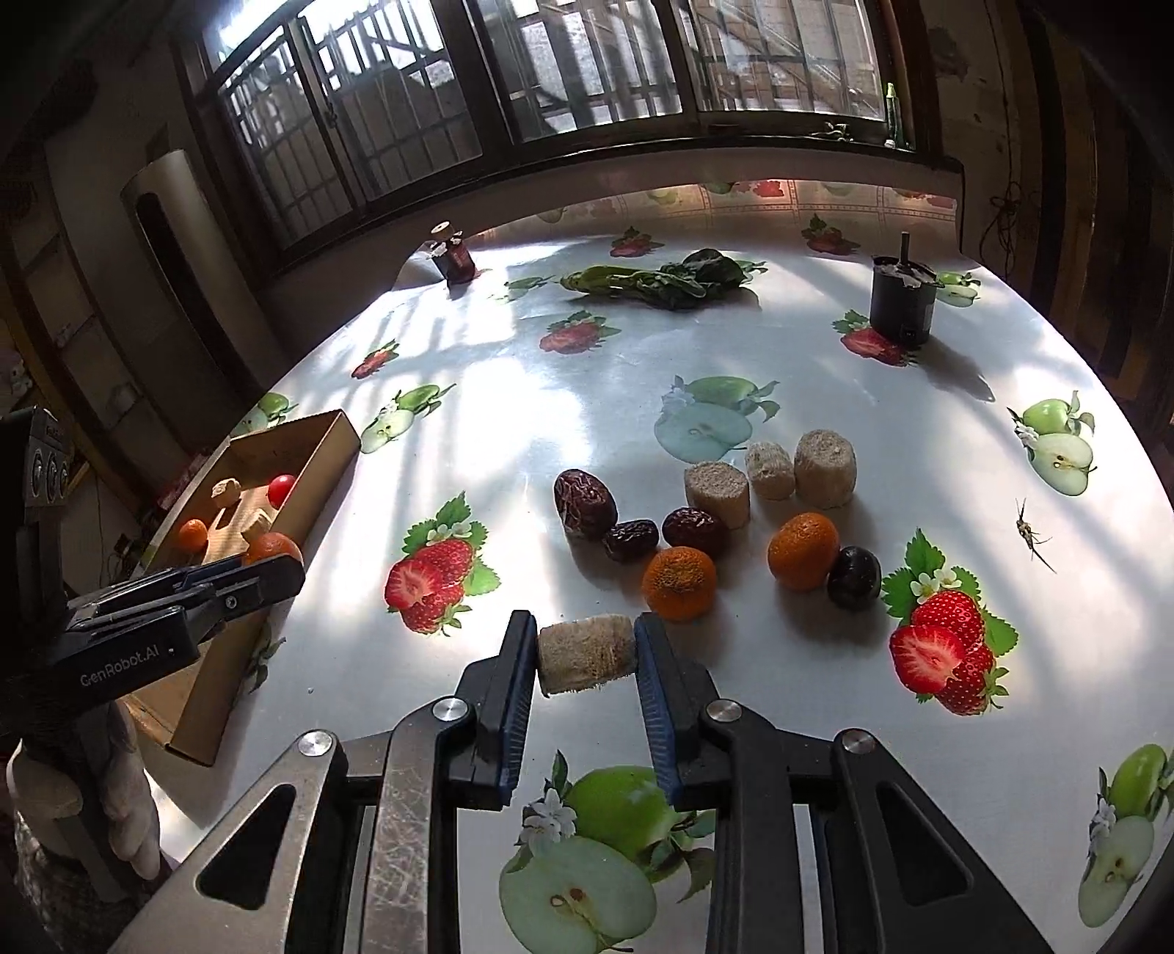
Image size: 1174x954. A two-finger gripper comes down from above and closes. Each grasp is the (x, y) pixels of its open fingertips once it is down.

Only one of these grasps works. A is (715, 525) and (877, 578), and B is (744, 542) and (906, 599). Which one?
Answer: B

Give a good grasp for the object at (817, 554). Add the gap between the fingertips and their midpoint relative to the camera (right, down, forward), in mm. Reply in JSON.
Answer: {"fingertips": [[773, 624], [842, 526]], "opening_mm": 63, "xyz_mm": [102, 29, 179]}

